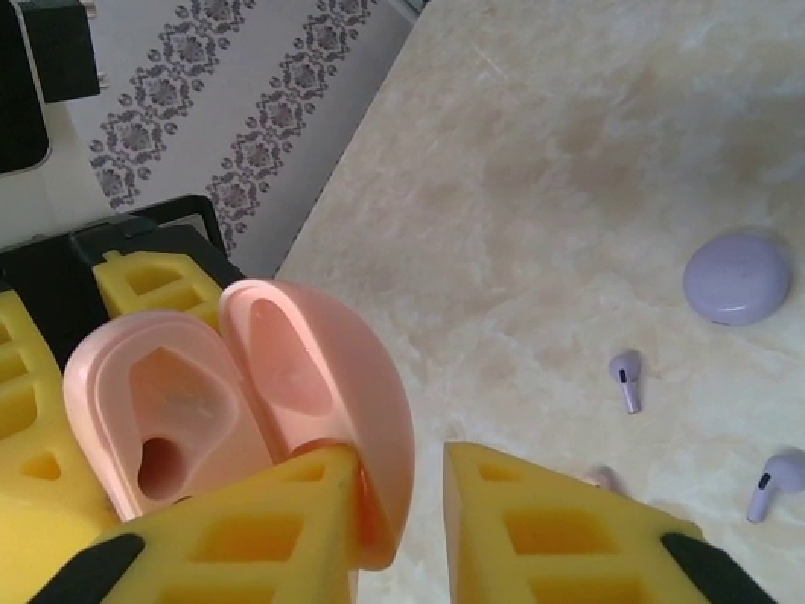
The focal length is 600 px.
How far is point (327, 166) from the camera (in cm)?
81.2
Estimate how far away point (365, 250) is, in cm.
60.2
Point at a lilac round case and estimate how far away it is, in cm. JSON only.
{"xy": [740, 276], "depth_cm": 30.1}
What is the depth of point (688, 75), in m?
0.411
